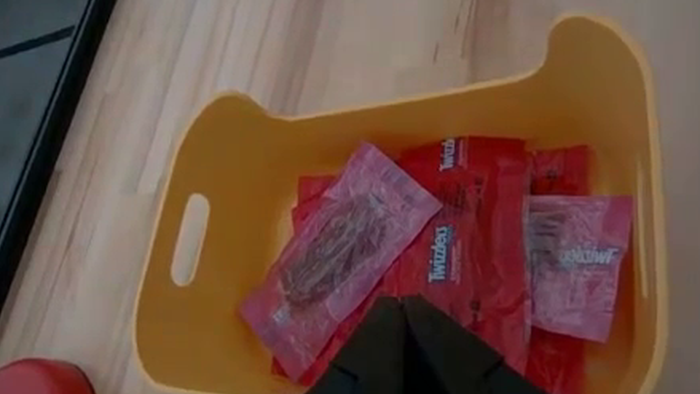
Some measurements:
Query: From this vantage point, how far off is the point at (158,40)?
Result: The camera is 0.468m from the point at (158,40).
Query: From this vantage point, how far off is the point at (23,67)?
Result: The camera is 2.653m from the point at (23,67).
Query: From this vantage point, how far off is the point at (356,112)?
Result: The camera is 0.249m from the point at (356,112).
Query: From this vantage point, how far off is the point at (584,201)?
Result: The camera is 0.202m from the point at (584,201).
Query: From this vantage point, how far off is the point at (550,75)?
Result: The camera is 0.206m from the point at (550,75).
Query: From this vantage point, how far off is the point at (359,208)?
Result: The camera is 0.250m from the point at (359,208).
